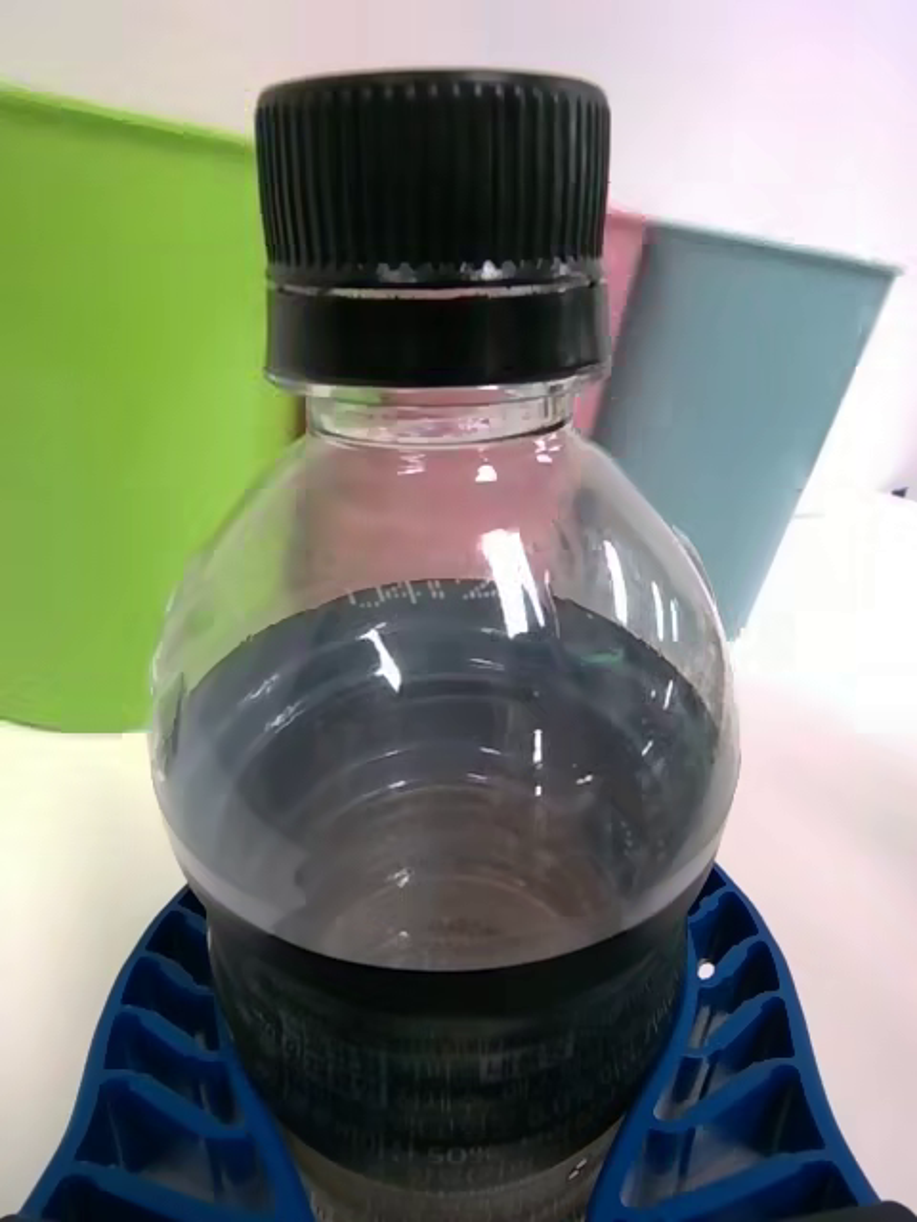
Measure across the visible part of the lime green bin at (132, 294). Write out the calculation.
Actual size ≈ 21.2 cm
Edge pixels: (144, 121), (144, 720)
Size in the image = 720 − 121 = 599 px
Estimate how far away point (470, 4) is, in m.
0.39
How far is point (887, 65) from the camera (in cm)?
53.6
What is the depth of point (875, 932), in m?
0.28
